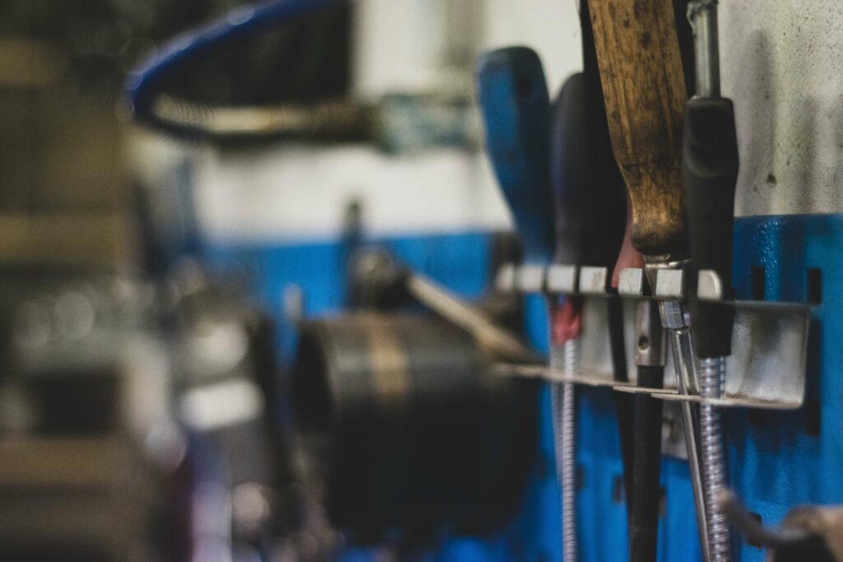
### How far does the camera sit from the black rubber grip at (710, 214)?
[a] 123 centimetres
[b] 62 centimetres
b

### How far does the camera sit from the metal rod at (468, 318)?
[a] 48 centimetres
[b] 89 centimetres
b

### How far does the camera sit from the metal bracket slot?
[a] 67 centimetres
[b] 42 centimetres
a

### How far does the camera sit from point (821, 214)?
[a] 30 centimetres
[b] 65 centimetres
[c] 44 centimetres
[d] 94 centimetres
b

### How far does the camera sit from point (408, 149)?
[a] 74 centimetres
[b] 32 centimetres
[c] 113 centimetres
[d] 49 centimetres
c

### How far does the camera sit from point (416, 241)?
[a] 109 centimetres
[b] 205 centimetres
a

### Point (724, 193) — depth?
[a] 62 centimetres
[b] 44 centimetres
a

